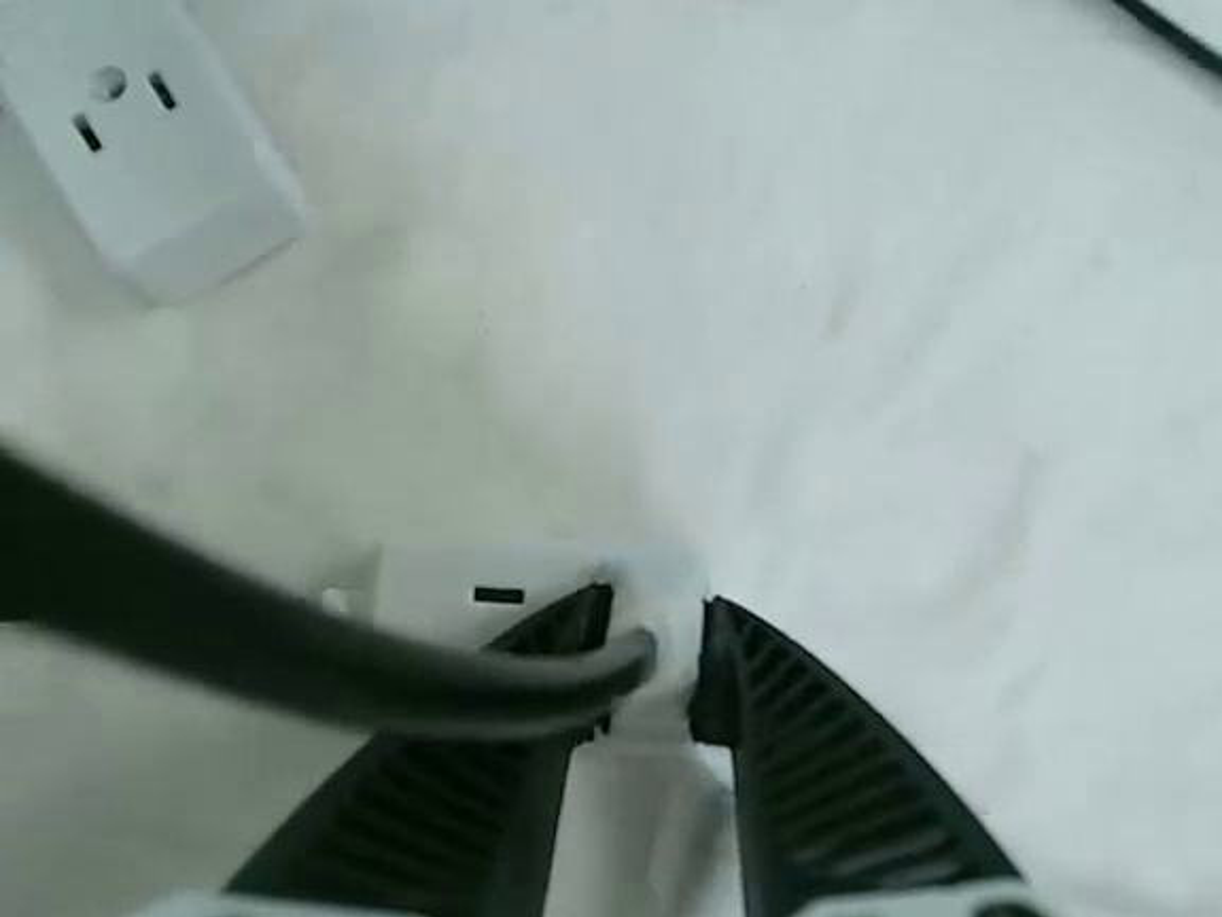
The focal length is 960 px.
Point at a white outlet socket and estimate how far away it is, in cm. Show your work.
Position in the image: (149, 139)
Edge pixels: (53, 180), (224, 71)
Size in the image = √((224 - 53)² + (180 - 71)²) = 203 px
True size ≈ 2.6 cm
Depth = focal length · true size / size in the image = 960 · 2.6 / 203 = 12.3 cm
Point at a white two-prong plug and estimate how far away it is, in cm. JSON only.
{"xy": [472, 580], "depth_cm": 13.7}
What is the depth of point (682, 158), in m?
0.15
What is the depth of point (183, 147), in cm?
12.7
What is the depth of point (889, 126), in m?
0.15
